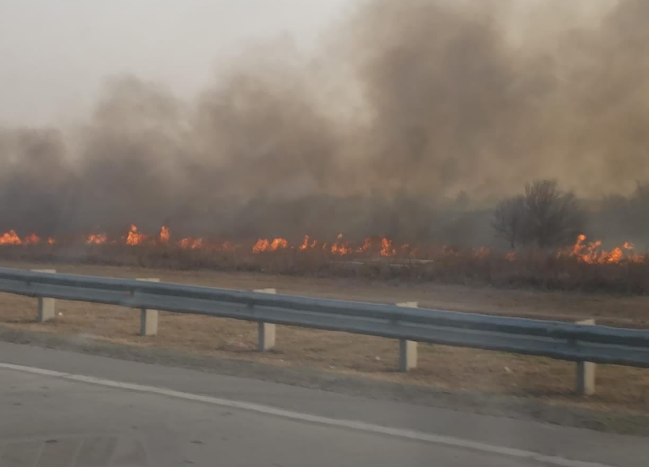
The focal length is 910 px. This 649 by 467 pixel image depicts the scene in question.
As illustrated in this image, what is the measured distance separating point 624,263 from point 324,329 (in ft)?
38.7

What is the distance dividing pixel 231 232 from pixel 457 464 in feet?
101

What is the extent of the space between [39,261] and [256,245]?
6.82 meters

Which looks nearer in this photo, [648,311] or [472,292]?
[648,311]

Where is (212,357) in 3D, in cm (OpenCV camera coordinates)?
(-110, 122, 900)

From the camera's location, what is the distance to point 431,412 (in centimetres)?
666

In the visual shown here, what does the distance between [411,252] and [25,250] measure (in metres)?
14.6

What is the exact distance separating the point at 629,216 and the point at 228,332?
18.5 meters

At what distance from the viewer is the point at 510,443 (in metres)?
5.78

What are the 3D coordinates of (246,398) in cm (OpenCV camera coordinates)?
(-60, 128, 707)

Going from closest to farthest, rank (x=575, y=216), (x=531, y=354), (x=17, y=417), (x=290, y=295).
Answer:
(x=17, y=417) < (x=531, y=354) < (x=290, y=295) < (x=575, y=216)

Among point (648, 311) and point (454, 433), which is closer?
point (454, 433)

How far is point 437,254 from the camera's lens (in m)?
23.7

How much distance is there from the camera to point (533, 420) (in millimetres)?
6473

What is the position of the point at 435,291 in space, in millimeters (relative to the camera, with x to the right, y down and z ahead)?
(2258, 1170, 18464)

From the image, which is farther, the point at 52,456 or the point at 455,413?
the point at 455,413

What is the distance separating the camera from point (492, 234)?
3009cm

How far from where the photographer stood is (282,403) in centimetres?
692

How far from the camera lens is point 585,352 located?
7.28m

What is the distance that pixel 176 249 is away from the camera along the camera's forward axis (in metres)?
27.8

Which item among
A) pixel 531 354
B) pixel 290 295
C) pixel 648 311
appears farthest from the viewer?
pixel 648 311

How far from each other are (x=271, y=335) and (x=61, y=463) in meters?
4.70

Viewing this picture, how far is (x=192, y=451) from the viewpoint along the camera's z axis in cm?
555
